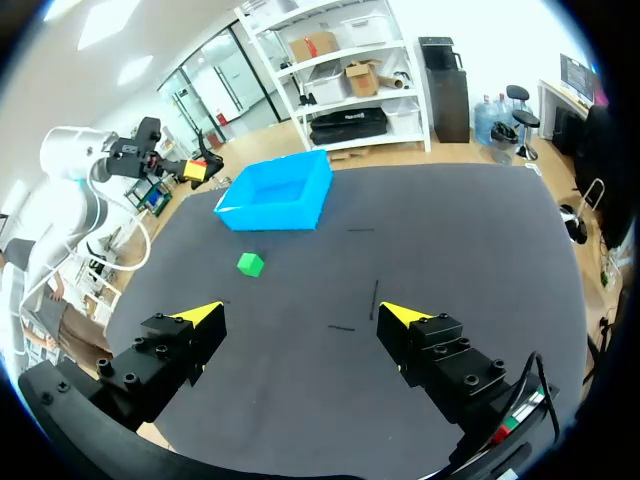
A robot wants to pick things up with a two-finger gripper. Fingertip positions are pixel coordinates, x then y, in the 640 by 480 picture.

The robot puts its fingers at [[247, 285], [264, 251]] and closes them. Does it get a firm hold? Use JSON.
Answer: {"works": true}

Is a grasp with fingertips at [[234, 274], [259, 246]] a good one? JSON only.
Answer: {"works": false, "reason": "slips"}

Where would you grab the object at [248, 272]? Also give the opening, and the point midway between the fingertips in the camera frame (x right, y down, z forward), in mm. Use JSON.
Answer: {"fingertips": [[239, 280], [266, 252]], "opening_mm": 72, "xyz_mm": [-101, 61, 373]}

